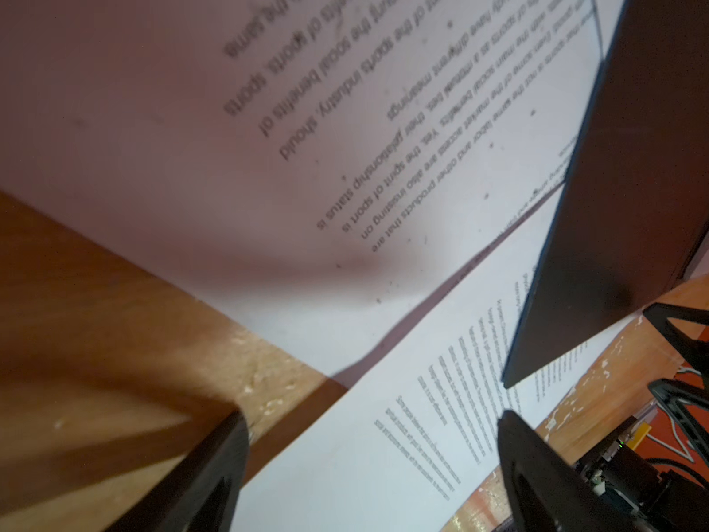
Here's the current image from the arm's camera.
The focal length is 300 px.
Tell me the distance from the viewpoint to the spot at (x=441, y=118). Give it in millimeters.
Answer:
86 millimeters.
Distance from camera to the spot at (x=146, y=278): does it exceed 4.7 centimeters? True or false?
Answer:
True.
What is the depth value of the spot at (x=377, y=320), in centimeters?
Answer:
The spot at (x=377, y=320) sits about 10.8 centimeters away.
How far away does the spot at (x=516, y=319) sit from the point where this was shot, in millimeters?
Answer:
158 millimeters from the camera.
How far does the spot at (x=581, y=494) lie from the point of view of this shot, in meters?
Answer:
Estimated at 0.061 meters.
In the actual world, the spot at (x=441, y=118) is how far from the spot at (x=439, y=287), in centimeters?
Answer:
About 5.8 centimeters, straight-line.
